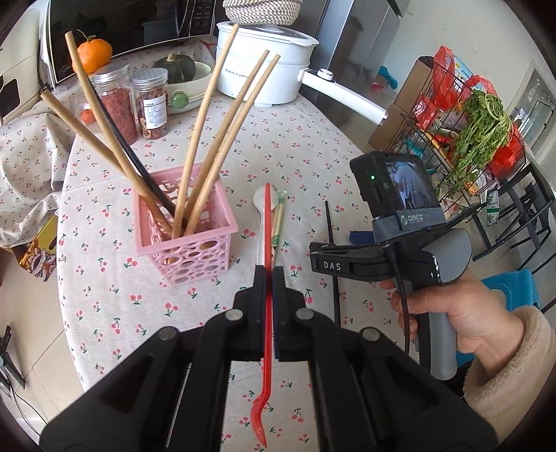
- closest to lens, the surface at (108, 105) or the surface at (110, 327): the surface at (110, 327)
- distance from camera to the surface at (284, 255): 26 centimeters
- the surface at (108, 202) depth (from camera): 24 centimeters
- depth to the surface at (111, 338): 15 centimeters
- the surface at (245, 194) distance from viewpoint: 30 centimeters
